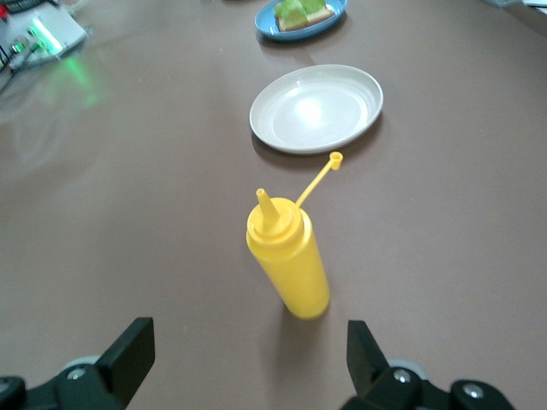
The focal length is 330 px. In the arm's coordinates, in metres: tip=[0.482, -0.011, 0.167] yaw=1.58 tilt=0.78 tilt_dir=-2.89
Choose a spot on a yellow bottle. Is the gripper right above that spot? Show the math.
Yellow bottle: at (294, 270)
Going straight down, the gripper lands at: (308, 380)
Gap right in the image ≈ 0.012 m (measured in the arm's xy plane; from this camera angle, the point appears left of the landing spot)
Gap up in the image ≈ 0.054 m
Image right, in the arm's axes = (cos(yaw), sin(yaw)) = (cos(1.58), sin(1.58)) = (-0.009, 1.000)
Image up, in the arm's axes = (-sin(yaw), cos(yaw)) = (-1.000, -0.009)
Move = gap right × image right + gap up × image up = 0.012 × (-0.009, 1.000) + 0.054 × (-1.000, -0.009) = (-0.054, 0.012) m
Goal = tip + move = (0.482, -0.011) + (-0.054, 0.012) = (0.428, 0.001) m
Length of the move = √((-0.054)² + 0.012²) = 0.055 m
Lined up (within 0.02 m)? 0.055 ≥ 0.02, so no
